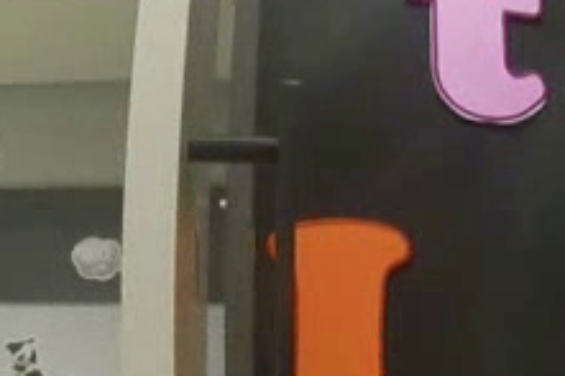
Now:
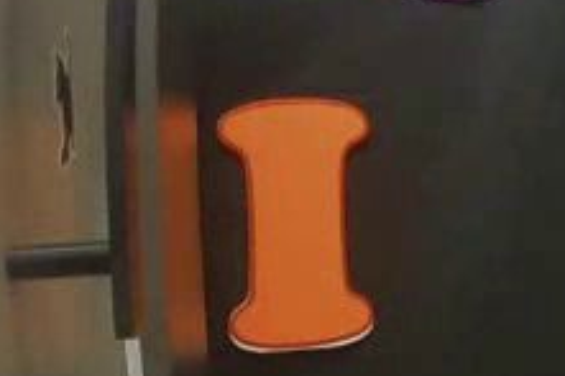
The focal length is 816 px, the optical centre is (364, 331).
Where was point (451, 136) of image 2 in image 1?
[488, 260]
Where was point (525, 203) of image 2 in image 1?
[554, 321]
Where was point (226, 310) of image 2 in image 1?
out of view
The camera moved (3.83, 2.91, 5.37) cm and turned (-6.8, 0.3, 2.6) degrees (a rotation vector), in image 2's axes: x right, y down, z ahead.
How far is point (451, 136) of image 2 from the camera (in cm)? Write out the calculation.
In image 1: (488, 260)
Lens distortion: too large to triangulate
Depth ~ 93.4 cm
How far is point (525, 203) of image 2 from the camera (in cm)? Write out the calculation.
In image 1: (554, 321)
Lens distortion: too large to triangulate
Depth ~ 94.7 cm
